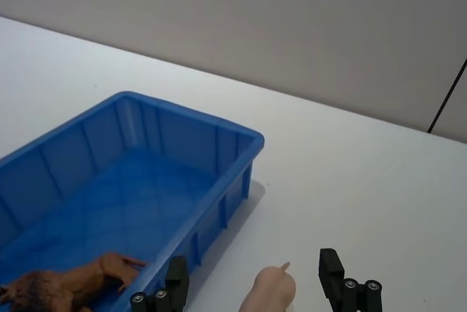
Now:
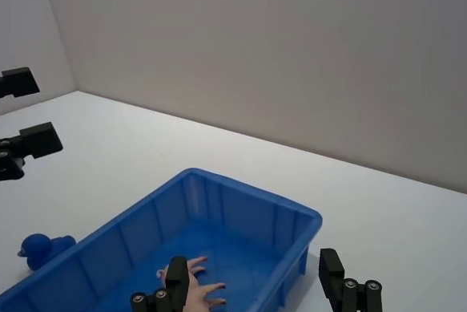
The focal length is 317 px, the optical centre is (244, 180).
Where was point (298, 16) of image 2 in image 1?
out of view
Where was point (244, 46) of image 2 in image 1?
out of view
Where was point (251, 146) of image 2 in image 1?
[194, 79]
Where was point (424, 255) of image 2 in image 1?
[361, 178]
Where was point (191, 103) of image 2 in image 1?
[126, 32]
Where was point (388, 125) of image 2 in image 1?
[332, 55]
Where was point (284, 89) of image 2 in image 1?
[228, 14]
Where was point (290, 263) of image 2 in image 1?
[229, 179]
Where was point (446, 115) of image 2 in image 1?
[388, 44]
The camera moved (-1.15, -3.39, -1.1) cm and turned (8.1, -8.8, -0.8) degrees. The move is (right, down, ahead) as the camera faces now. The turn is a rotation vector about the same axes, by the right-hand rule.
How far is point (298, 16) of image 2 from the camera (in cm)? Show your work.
Same point in image 1: out of view, so can't triangulate
Estimated depth ≈ 46.7 cm
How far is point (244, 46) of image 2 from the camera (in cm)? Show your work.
Same point in image 1: out of view, so can't triangulate
Estimated depth ≈ 53.9 cm
